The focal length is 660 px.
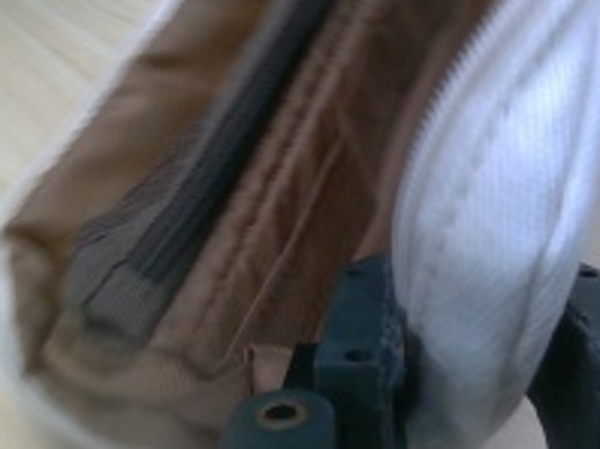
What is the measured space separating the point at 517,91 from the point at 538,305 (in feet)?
0.088

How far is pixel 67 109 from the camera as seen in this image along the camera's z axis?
0.256 m

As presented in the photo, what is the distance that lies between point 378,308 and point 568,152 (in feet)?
0.104

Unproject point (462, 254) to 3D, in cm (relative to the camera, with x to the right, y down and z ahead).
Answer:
(2.0, 0.4, 7.9)

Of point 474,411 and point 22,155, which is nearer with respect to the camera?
point 474,411

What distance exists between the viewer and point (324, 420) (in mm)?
68

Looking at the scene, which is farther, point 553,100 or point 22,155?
point 22,155

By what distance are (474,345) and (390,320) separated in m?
0.012

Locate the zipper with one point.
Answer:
[227, 137]

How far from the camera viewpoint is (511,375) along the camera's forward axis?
0.081 m

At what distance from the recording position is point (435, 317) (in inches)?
3.25

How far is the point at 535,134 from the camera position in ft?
0.256

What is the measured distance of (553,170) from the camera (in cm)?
7.7

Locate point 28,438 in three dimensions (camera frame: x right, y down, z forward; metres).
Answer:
(-0.067, 0.054, 0.174)

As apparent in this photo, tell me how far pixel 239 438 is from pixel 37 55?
9.73 inches

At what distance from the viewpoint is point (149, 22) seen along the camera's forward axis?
0.278m

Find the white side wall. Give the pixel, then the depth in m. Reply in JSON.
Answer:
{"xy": [511, 182], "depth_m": 0.078}

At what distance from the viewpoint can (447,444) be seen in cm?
8.9
